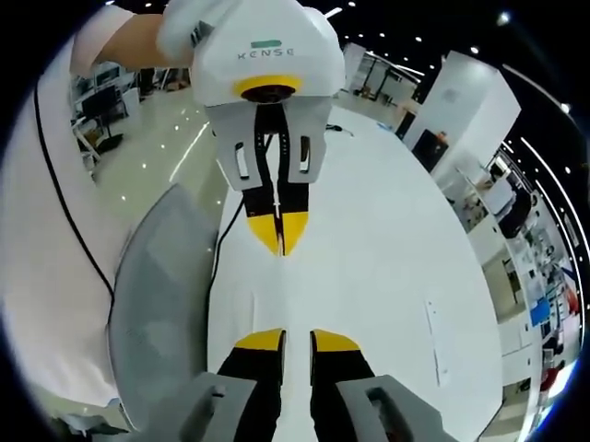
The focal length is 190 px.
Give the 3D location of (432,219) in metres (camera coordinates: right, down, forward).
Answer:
(0.637, -0.081, 0.744)

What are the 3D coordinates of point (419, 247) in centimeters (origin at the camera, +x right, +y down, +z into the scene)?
(44.8, 3.7, 60.3)

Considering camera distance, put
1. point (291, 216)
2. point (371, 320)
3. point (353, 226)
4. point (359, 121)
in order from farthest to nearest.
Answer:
1. point (359, 121)
2. point (353, 226)
3. point (371, 320)
4. point (291, 216)

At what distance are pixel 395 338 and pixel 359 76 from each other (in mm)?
6542

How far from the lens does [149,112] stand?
8.298 ft

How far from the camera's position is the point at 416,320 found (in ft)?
1.411

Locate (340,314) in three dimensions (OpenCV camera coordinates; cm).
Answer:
(9.9, 17.2, 40.1)

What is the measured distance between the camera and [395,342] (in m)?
0.384

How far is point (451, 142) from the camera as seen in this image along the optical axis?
6.149 feet

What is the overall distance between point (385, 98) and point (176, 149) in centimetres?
594.7

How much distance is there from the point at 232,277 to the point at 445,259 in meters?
0.770

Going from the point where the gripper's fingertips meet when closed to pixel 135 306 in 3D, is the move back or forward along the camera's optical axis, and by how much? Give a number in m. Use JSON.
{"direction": "forward", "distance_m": 0.077}

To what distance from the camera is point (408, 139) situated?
104.38 inches

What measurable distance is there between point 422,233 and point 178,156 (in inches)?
101.84

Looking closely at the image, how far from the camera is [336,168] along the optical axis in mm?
737

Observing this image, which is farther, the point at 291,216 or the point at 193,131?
the point at 193,131

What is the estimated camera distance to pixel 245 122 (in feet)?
0.360

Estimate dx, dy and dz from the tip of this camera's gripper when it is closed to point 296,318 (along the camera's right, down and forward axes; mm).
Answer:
(-10, 111, 247)

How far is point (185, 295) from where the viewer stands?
1.068 ft

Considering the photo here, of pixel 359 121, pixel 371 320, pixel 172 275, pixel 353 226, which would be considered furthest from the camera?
pixel 359 121

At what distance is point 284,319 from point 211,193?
1722mm

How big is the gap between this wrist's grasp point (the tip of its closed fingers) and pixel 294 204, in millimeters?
84

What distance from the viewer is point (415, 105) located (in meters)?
2.405

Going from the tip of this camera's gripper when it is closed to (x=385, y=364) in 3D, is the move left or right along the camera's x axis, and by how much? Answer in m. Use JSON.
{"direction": "right", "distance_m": 0.198}

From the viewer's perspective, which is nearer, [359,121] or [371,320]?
[371,320]

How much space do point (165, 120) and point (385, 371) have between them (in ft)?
13.377

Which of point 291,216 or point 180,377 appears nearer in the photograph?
point 291,216
